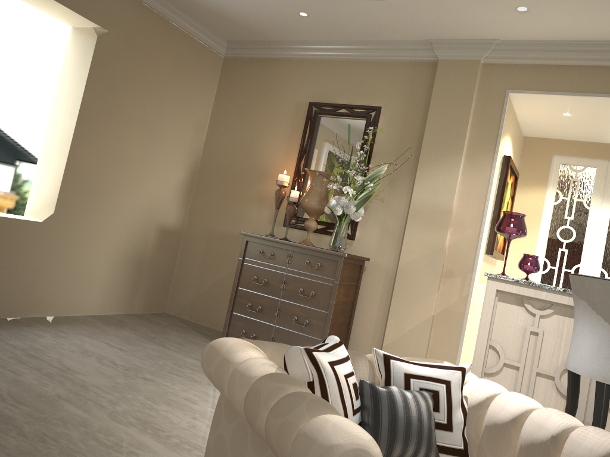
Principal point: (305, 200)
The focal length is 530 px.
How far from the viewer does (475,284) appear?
3.43 meters

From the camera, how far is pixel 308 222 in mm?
3706

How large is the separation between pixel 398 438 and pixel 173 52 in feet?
11.7

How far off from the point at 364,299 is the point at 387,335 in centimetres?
31

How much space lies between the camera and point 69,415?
2010 mm

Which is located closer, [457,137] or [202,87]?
[457,137]

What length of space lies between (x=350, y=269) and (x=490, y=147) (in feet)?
4.00

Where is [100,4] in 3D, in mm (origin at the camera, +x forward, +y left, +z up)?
(3467, 1345, 1288)

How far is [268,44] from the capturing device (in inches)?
173

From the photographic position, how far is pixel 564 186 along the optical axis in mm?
4226

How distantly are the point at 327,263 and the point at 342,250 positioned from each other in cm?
14

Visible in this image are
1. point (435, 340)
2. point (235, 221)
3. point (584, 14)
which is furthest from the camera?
point (235, 221)

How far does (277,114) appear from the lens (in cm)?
427

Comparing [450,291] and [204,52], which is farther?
[204,52]

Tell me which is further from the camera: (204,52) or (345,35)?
(204,52)

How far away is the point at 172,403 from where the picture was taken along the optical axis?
2.37 meters

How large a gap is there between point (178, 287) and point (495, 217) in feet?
8.50

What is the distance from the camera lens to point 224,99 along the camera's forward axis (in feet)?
14.9

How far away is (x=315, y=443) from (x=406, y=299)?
8.97ft

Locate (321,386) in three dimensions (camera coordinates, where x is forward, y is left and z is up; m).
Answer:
(1.17, -0.04, -0.41)

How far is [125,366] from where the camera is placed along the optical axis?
2754mm

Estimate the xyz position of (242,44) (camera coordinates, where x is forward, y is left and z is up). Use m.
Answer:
(4.51, 0.53, 1.33)

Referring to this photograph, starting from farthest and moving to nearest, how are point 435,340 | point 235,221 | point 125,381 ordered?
point 235,221, point 435,340, point 125,381
